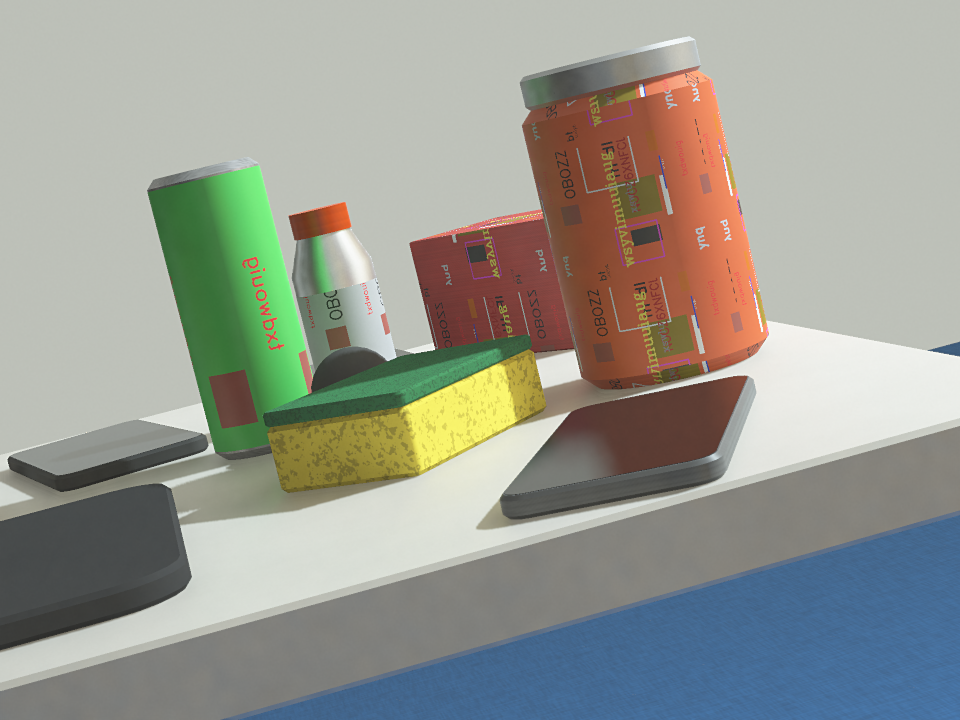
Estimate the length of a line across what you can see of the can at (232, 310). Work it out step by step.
Physical size ≈ 5.2 cm
Endpoints: (182, 323), (292, 296)
Apparent size = √((292 − 182)² + (323 − 296)²) = 113 px
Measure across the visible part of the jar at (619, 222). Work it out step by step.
Physical size ≈ 8.2 cm
Endpoints: (549, 239), (737, 195)
Apparent size = √((737 − 549)² + (239 − 195)²) = 193 px
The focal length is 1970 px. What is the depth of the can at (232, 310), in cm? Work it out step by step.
Distance from the camera = focal length × physical size ÷ apparent size = 1970 × 5.2 ÷ 113 = 90.7 cm
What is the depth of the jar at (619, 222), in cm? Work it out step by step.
Distance from the camera = focal length × physical size ÷ apparent size = 1970 × 8.2 ÷ 193 = 83.7 cm
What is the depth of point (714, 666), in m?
3.236
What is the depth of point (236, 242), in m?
0.892
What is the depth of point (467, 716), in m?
3.290
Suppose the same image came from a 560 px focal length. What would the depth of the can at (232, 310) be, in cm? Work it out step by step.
Distance from the camera = focal length × physical size ÷ apparent size = 560 × 5.2 ÷ 113 = 25.8 cm
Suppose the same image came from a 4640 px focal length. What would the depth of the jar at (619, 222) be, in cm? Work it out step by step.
Distance from the camera = focal length × physical size ÷ apparent size = 4640 × 8.2 ÷ 193 = 197.1 cm
